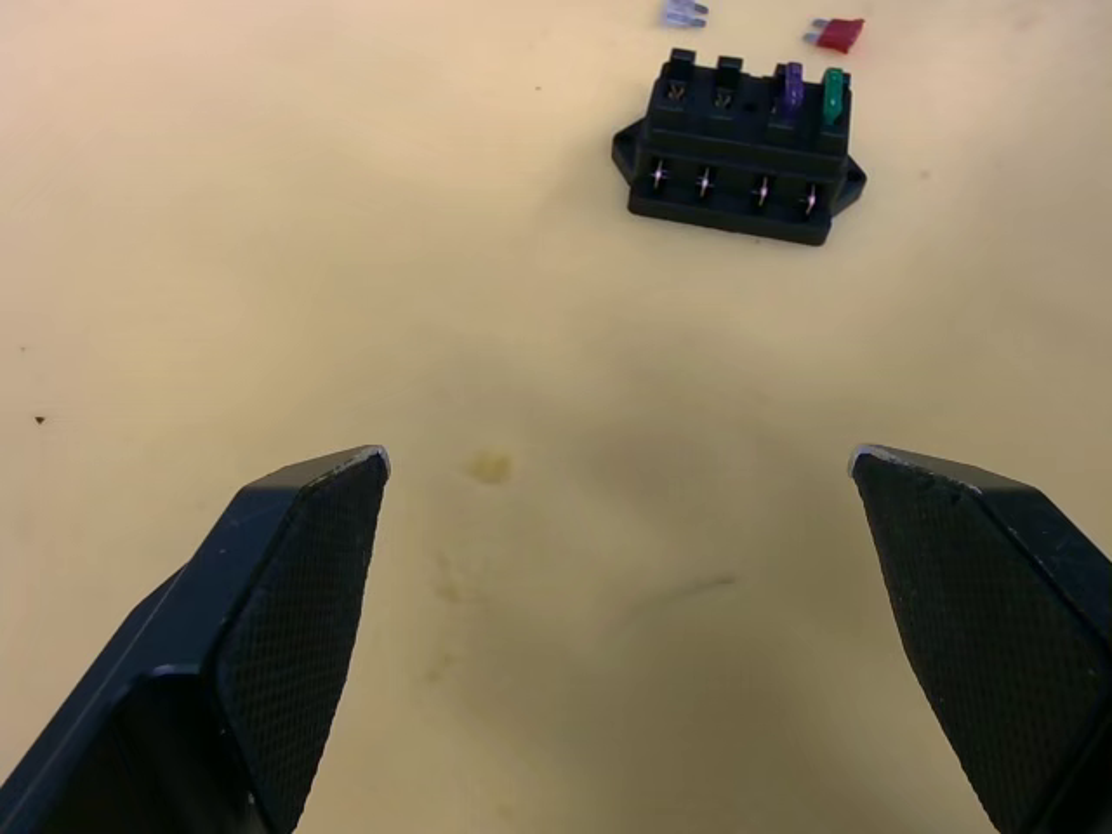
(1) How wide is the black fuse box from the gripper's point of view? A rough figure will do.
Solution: That'd be about 47 mm.
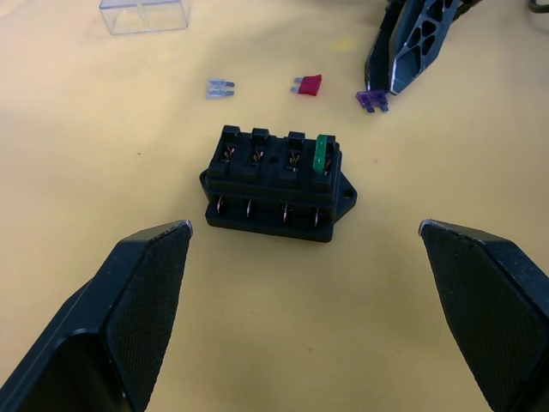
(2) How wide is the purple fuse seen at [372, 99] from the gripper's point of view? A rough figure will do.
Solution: That'd be about 17 mm.
